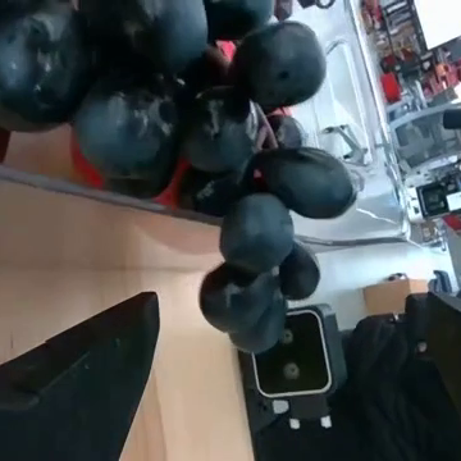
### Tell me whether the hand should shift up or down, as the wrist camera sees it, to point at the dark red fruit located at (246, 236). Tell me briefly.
That's a move up.

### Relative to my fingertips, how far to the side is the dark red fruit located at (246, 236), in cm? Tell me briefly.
Estimate: 1.3 centimetres to the left.

